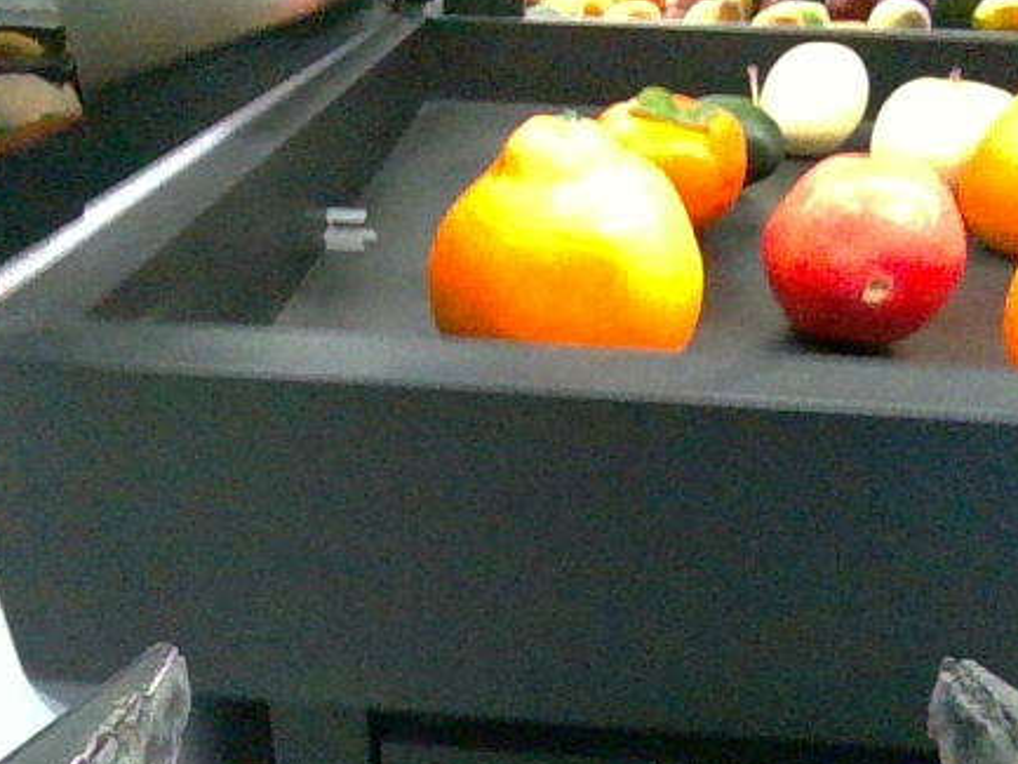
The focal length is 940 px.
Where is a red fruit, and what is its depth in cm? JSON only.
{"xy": [866, 243], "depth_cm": 33.5}
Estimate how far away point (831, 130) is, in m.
0.631
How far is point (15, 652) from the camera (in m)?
0.219
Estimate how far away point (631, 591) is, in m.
0.199
